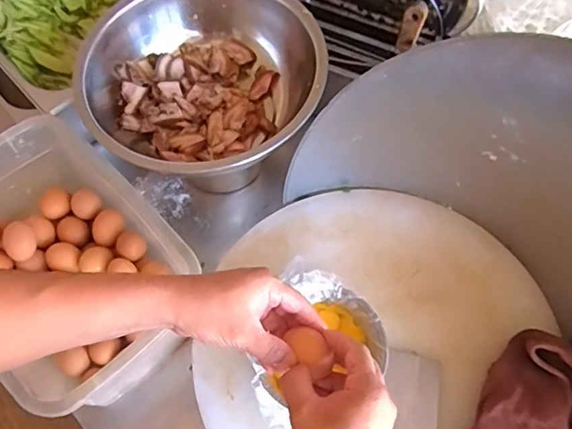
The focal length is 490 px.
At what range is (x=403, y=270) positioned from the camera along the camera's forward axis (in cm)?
68.8

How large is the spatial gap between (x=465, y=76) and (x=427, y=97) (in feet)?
0.152

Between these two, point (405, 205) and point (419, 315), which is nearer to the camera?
point (419, 315)

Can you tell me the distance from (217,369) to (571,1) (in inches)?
27.43

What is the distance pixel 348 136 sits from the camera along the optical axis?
2.172 ft

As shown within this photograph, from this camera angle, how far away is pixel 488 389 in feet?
1.932

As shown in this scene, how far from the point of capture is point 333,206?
73.0 centimetres

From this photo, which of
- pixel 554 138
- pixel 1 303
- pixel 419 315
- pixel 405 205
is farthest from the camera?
pixel 405 205

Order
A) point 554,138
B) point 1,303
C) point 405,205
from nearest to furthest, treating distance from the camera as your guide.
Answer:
point 1,303 → point 554,138 → point 405,205

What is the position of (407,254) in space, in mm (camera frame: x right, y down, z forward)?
(168, 58, 699)

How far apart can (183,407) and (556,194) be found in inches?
22.44

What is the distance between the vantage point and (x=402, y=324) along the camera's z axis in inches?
25.80

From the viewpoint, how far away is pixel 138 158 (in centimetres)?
58.1

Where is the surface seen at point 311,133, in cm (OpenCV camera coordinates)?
(3.1, -10.2, 64.7)

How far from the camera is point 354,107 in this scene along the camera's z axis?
2.013 feet

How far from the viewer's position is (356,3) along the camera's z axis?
80.2cm

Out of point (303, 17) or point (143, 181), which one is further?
point (143, 181)

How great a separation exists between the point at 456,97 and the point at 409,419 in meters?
0.378

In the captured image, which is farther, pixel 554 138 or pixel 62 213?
pixel 62 213

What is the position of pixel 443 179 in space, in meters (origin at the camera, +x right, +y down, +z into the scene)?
(0.214, -0.046, 0.702)

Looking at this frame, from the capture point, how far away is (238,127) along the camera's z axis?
697 millimetres

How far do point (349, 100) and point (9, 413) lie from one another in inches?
50.11

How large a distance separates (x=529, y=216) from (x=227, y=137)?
1.336ft
